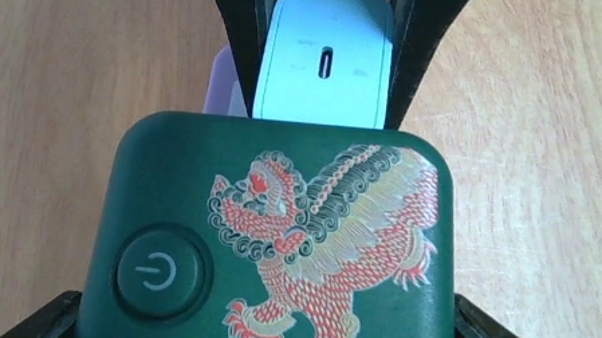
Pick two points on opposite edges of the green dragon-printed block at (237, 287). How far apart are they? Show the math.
Real span ≈ 5.5 cm
Edge pixels: (86, 286), (452, 290)
Span in the image = √((452 - 86)² + (290 - 286)²) = 366 px
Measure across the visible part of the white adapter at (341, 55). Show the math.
Real span ≈ 2.7 cm
Edge pixels: (266, 48), (390, 61)
Span in the image = √((390 - 266)² + (61 - 48)²) = 125 px
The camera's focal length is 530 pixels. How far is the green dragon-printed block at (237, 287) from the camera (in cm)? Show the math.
Distance = focal length · real span / span in the image = 530 · 5.5 / 366 = 8.0 cm
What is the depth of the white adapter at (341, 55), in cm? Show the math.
Distance = focal length · real span / span in the image = 530 · 2.7 / 125 = 11.4 cm
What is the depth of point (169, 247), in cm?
7.9
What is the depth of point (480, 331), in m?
0.08
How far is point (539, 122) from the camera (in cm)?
18.6
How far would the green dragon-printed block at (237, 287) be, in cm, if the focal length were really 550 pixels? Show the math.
Distance = focal length · real span / span in the image = 550 · 5.5 / 366 = 8.3 cm
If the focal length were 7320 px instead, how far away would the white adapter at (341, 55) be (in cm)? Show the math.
Distance = focal length · real span / span in the image = 7320 · 2.7 / 125 = 158.1 cm
